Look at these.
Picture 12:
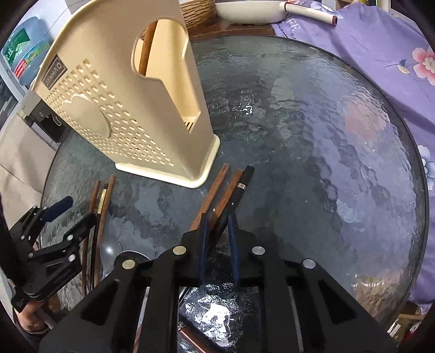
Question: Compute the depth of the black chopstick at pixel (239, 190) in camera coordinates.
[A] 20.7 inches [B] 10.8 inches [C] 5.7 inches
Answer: C

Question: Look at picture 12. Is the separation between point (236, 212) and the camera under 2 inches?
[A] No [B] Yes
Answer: A

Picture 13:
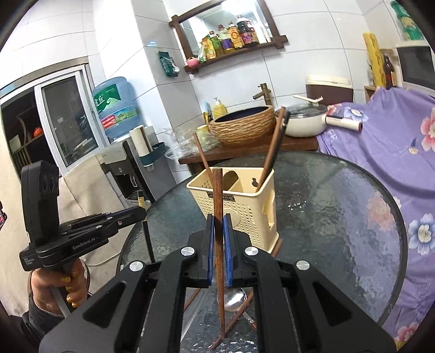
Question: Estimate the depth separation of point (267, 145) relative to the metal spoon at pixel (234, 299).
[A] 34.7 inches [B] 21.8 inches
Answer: B

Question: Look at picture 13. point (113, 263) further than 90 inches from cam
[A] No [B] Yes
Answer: A

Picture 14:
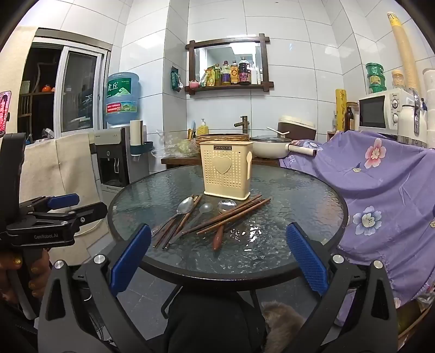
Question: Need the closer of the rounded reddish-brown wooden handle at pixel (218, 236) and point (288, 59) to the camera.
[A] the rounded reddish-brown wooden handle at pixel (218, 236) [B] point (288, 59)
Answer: A

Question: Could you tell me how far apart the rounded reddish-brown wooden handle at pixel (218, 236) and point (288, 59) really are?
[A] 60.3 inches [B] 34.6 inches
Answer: A

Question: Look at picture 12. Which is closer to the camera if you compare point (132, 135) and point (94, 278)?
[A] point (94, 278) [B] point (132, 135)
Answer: B

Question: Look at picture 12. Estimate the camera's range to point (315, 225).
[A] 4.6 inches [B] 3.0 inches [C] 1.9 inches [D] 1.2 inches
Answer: A

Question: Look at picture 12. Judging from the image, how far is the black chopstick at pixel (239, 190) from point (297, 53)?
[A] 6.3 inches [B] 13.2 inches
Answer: B

